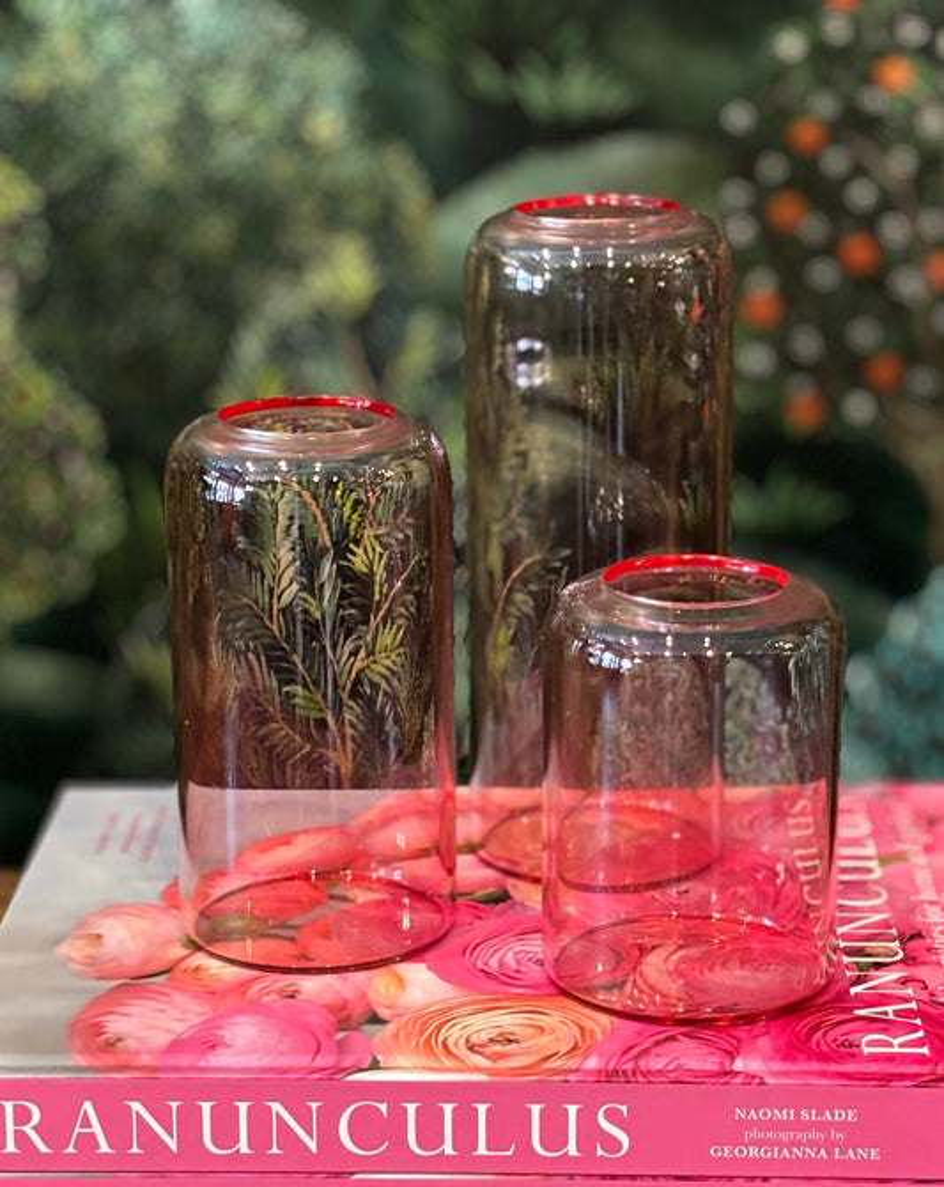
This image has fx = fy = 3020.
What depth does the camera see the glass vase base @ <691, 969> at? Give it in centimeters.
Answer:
About 74.4cm from the camera.
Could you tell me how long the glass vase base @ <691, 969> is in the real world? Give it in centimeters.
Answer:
around 6.8cm
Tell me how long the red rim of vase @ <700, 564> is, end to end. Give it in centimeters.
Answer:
Maybe 4.6cm.
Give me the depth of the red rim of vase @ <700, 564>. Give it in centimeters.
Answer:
75.3cm from the camera.
